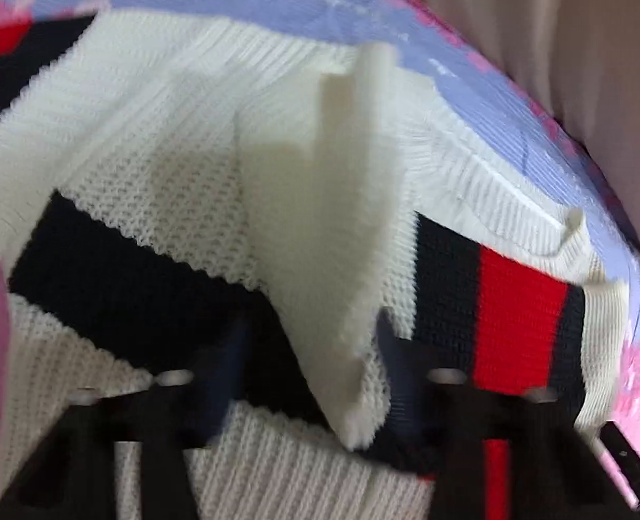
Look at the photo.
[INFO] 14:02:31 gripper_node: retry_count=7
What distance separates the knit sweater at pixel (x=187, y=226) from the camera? 13 cm
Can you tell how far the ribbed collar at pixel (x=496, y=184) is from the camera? 21 cm
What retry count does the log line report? 7 retries
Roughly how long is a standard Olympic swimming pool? An Olympic swimming pool is 50 metres long.
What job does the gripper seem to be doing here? Probably folding or arranging clothing.
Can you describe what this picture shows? A white knitted garment with black and red bands lies partly folded on a blue and pink cloth, with dark gripper parts along the bottom edge.
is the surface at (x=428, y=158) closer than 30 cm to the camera yes
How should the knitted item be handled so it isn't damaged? Gently, without snagging or stretching the knit.
